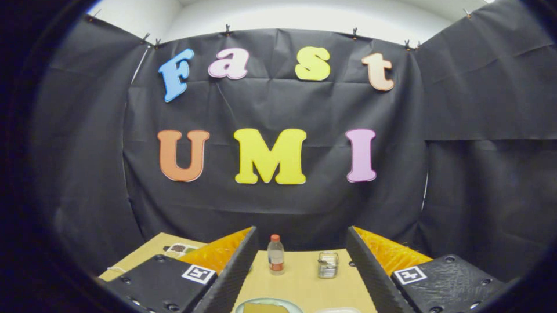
Where in the image do you see a small bottle, and how far from the camera (in cm)? If something is missing from the image, reply n/a. -> (277, 254), 57.4 cm
What depth would a depth sensor at the camera report for the surface at (243, 68)? -> About 89.3 cm
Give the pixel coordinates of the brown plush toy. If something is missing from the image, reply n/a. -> n/a
How distant is the surface at (307, 181) from the surface at (362, 77)? -> About 72.5 cm
